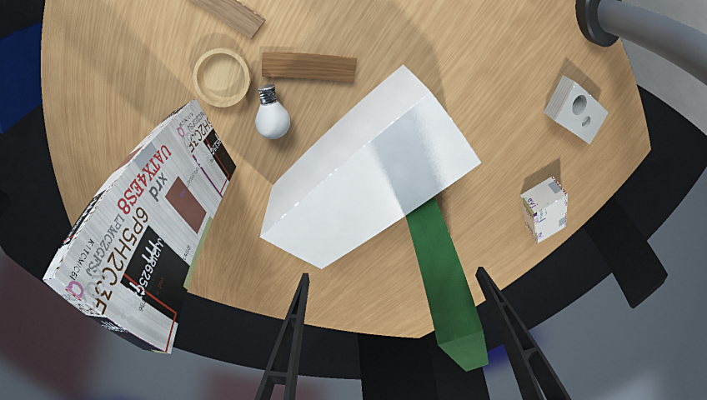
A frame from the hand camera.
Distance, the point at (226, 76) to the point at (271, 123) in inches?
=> 3 inches.
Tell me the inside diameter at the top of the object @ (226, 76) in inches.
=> 2 inches.
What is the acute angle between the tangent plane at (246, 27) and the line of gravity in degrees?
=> 90°.
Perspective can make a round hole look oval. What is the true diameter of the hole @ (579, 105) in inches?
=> 1 inch.
